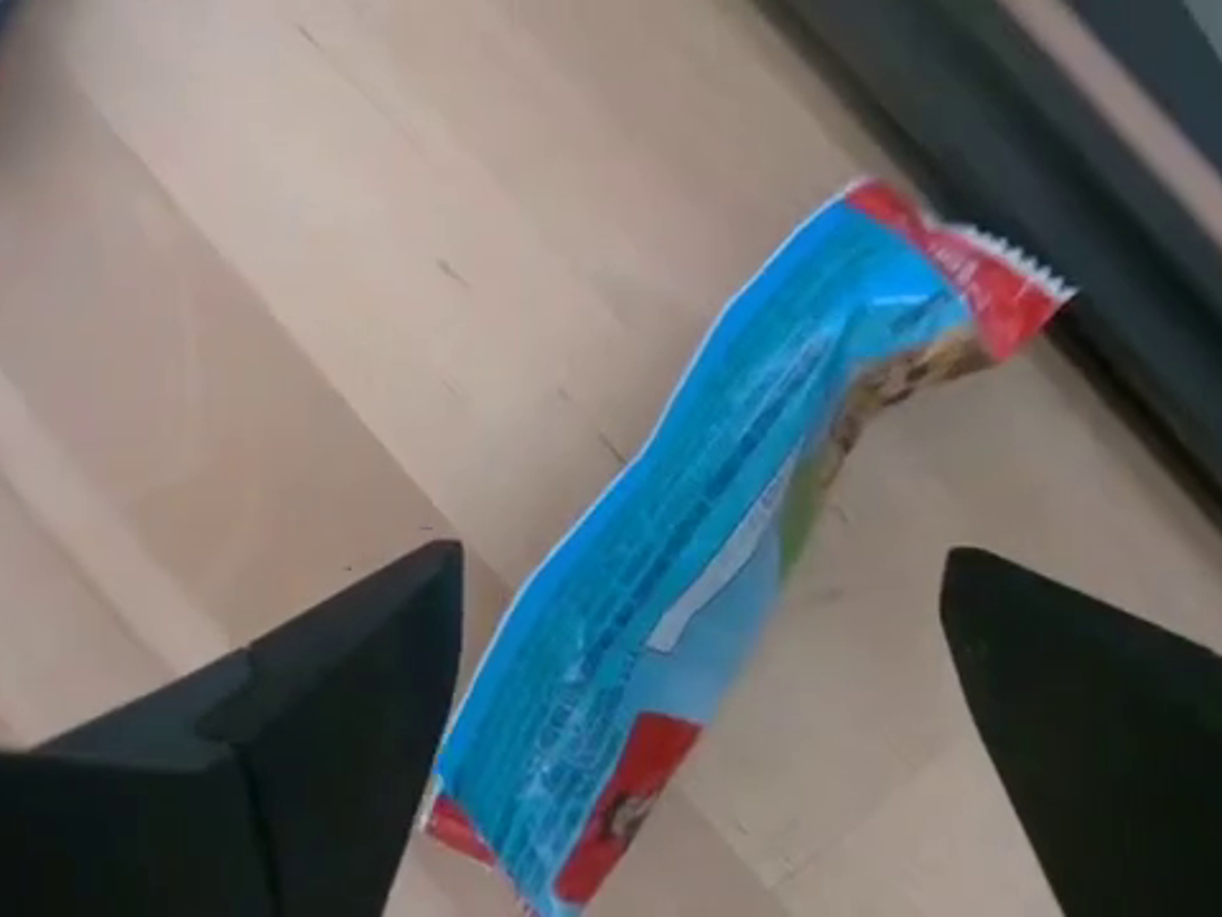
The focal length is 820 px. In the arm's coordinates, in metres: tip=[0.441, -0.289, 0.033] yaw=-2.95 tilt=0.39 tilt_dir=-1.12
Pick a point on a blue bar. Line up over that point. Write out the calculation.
Blue bar: pixel (714, 536)
Going straight down, the gripper lands at: (716, 581)
Offset right in the picture ≈ -0.001 m
Offset up in the picture ≈ 0.006 m
Picture right, in the arm's axes = (cos(yaw), sin(yaw)) = (cos(-2.95), sin(-2.95)) = (-0.982, -0.190)
Picture up, in the arm's axes = (-sin(yaw), cos(yaw)) = (0.190, -0.982)
Move = offset right × picture right + offset up × picture up = -0.001 × (-0.982, -0.190) + 0.006 × (0.190, -0.982) = (0.002, -0.006) m
Target = tip + move = (0.441, -0.289) + (0.002, -0.006) = (0.443, -0.295) m
Length of the move = √(0.002² + (-0.006)²) = 0.006 m
Already lined up (within 0.02 m)? 0.006 < 0.02, so yes
